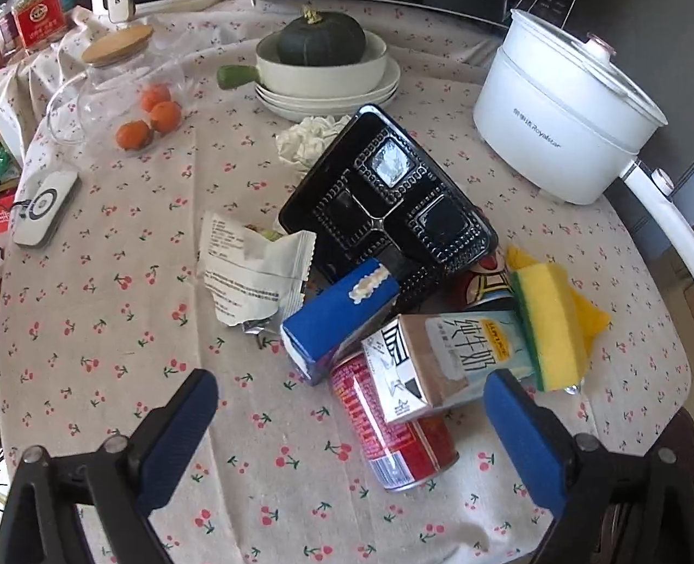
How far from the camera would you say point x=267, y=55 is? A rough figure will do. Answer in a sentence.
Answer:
From the lens, point x=267, y=55 is about 311 mm away.
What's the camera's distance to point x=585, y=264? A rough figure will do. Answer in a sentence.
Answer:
Along the camera's viewing axis, point x=585, y=264 is 305 mm out.
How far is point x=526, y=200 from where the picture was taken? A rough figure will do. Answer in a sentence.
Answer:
In camera coordinates, point x=526, y=200 has a depth of 338 mm.
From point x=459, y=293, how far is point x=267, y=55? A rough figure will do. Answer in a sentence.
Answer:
The actual distance between point x=459, y=293 and point x=267, y=55 is close to 327 mm.
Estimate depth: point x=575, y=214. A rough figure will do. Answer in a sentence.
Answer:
The distance from the camera to point x=575, y=214 comes out to 347 mm.
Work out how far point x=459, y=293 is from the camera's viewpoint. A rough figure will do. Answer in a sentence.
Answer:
Seen from the camera, point x=459, y=293 lies at a depth of 218 mm.
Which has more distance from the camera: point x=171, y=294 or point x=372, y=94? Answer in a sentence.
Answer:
Depth comparison of point x=372, y=94 and point x=171, y=294: the farther is point x=372, y=94.
